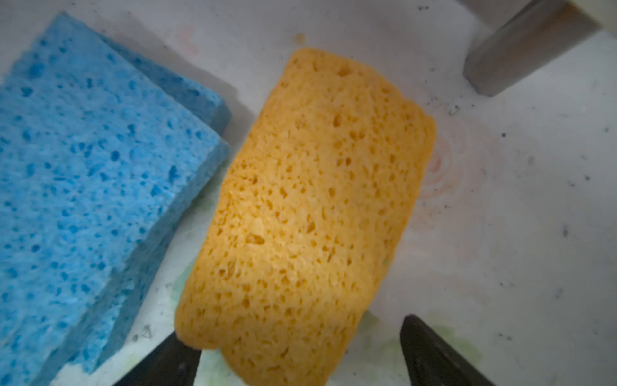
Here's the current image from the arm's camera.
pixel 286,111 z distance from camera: 8.1 centimetres.
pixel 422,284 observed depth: 11.1 centimetres.
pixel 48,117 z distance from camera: 7.8 centimetres.
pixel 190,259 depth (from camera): 10.6 centimetres.
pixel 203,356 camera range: 10.4 centimetres.
